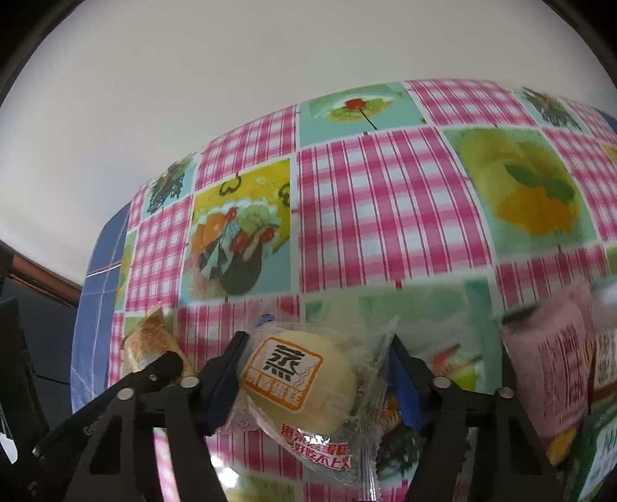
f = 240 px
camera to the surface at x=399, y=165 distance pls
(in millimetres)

151 millimetres

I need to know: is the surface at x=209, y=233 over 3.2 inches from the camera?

yep

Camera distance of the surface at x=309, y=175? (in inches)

7.0 inches

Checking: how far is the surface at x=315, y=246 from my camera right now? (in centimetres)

15.6 centimetres

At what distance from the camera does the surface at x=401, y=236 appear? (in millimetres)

136 millimetres

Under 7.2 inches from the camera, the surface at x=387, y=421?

yep

